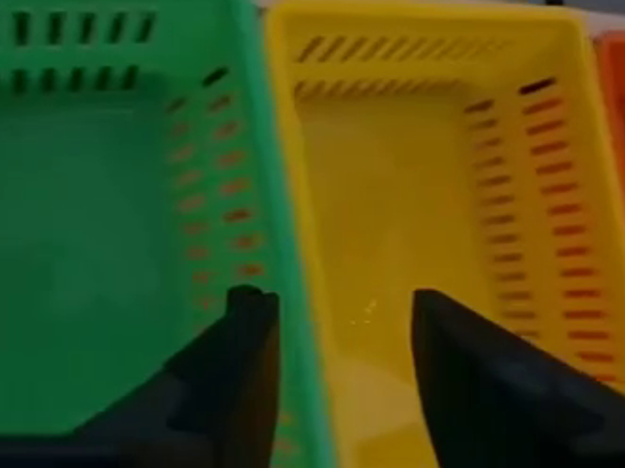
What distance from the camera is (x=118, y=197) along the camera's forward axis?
0.567ft

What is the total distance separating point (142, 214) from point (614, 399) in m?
0.137

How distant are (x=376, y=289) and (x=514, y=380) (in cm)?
13.4

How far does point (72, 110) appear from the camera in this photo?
0.561ft

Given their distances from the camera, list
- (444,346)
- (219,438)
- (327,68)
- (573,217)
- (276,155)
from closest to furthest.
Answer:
(219,438), (444,346), (276,155), (327,68), (573,217)

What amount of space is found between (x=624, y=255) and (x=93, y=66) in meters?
0.169

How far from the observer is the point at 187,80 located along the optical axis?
172mm

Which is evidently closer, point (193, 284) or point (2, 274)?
point (2, 274)

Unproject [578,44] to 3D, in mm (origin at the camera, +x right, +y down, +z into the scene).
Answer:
(85, -61, 195)

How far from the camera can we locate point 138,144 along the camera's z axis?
178 mm

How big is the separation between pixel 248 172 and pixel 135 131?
0.166 ft

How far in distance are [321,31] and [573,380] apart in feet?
0.393

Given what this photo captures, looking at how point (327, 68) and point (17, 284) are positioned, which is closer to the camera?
point (17, 284)

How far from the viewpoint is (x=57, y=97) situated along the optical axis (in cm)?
17.0

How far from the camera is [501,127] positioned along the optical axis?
226 millimetres

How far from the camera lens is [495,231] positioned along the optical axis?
0.758 feet

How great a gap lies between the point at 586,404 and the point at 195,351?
0.150 feet

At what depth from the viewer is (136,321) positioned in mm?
170

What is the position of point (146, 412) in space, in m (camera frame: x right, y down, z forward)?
(-0.017, 0.018, 0.062)

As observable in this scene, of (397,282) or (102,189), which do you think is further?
(397,282)

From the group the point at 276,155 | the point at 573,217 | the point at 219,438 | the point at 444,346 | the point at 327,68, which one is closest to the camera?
the point at 219,438

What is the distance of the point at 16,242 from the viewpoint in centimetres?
15.8

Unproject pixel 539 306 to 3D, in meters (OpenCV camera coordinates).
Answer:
(0.083, 0.027, 0.227)
